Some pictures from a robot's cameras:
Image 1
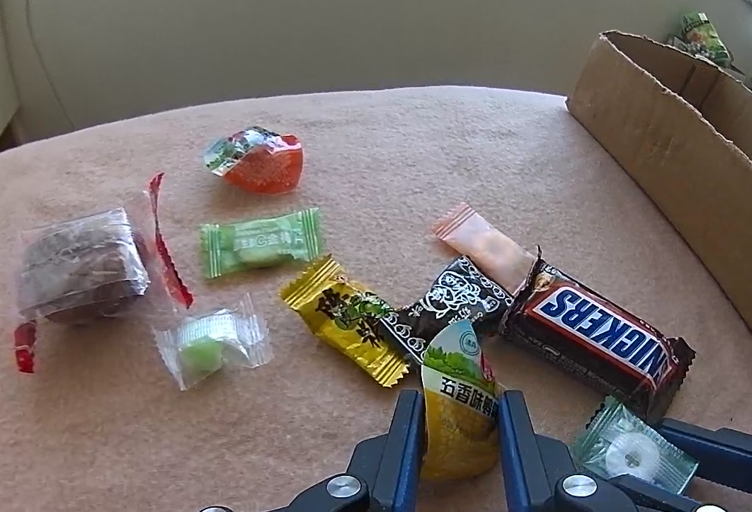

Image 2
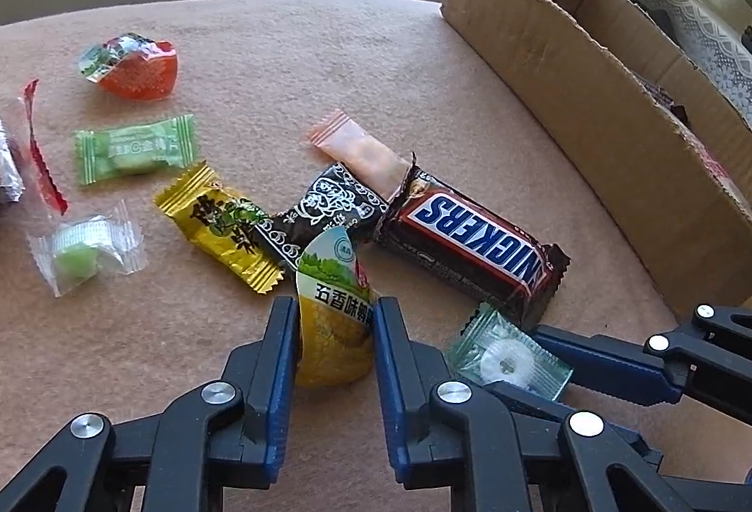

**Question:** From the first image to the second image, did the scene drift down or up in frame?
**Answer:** Up

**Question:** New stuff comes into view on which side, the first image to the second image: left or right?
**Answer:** Right

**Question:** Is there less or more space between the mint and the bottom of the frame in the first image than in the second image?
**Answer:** Less

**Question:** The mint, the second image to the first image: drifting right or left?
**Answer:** Right

